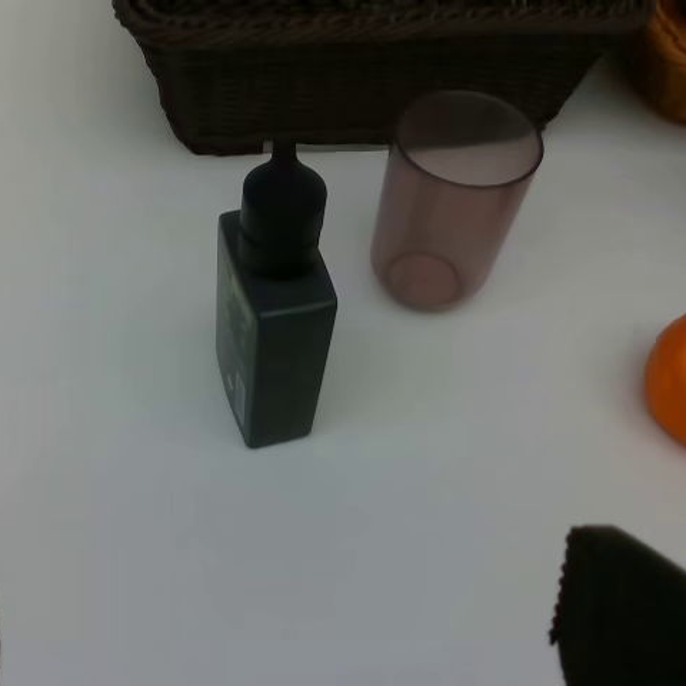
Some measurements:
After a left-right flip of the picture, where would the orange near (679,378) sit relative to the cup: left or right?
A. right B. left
B.
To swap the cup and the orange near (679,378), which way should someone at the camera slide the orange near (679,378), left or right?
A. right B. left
B.
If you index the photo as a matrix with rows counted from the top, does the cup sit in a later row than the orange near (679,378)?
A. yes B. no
B.
